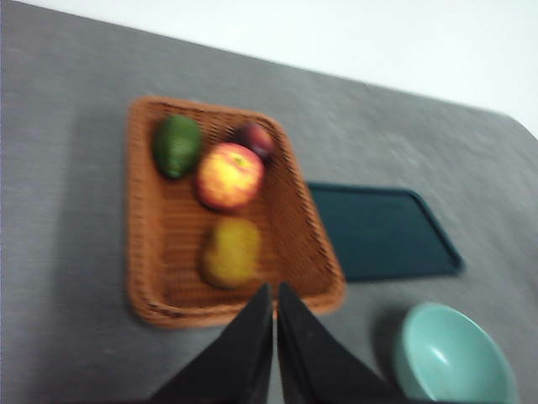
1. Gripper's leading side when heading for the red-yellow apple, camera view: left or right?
left
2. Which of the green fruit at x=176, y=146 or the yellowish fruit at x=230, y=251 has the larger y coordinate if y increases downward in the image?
the yellowish fruit
